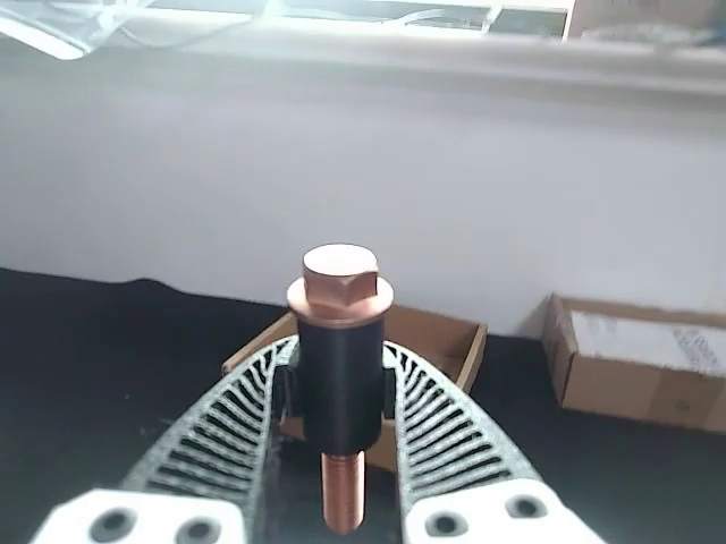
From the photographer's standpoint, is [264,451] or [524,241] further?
[524,241]

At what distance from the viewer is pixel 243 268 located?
0.528 metres

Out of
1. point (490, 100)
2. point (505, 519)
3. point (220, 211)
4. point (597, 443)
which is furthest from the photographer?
point (220, 211)

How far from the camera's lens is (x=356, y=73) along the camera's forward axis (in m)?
0.438

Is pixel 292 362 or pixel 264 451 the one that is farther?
pixel 292 362

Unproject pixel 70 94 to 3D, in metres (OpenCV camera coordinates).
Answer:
(-0.274, -0.162, 0.495)

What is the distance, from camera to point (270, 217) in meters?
0.502

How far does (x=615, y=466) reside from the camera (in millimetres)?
337

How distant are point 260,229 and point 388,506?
0.294 meters

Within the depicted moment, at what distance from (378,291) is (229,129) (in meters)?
0.401

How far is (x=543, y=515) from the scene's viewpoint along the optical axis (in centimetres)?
7.7

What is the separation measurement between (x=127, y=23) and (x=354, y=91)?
0.663 ft

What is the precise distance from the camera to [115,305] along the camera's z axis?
530 millimetres

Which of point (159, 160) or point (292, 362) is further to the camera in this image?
point (159, 160)

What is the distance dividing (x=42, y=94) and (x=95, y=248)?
0.522 ft

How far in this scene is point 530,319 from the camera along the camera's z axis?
0.488 metres

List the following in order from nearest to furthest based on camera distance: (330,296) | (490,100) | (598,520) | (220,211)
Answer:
(330,296), (598,520), (490,100), (220,211)

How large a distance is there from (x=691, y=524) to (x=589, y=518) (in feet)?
0.192

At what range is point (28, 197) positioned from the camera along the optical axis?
546 mm

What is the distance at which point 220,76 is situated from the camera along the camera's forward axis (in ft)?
1.510

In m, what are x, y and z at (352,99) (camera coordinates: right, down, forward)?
(-0.005, -0.143, 0.447)

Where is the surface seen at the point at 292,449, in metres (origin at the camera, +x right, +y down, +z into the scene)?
(-0.044, 0.124, 0.345)

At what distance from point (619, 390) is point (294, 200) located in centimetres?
31.5
